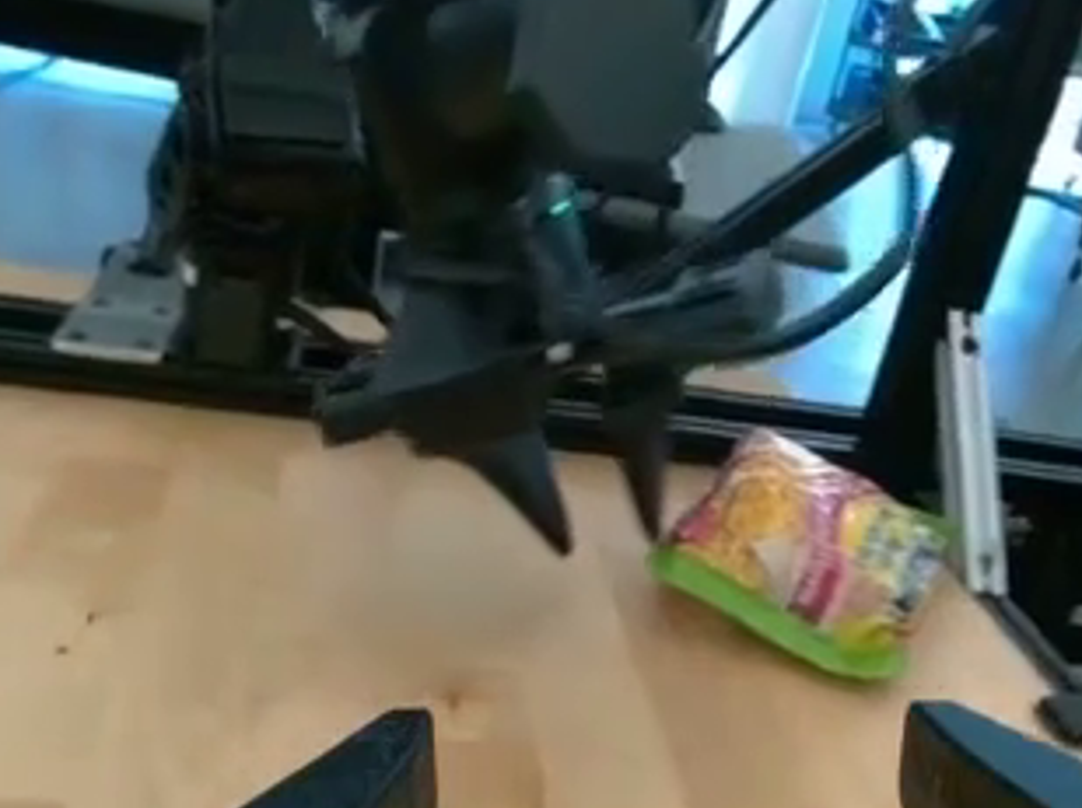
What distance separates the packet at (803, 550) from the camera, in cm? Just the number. 46.3
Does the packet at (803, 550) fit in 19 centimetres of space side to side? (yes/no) Yes.
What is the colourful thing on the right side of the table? a snack packet
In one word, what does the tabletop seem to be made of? Wood
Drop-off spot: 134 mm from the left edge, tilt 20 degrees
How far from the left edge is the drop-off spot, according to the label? The label puts the drop-off spot 134 mm from the left edge.
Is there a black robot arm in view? Yes, a black robot arm is in view.
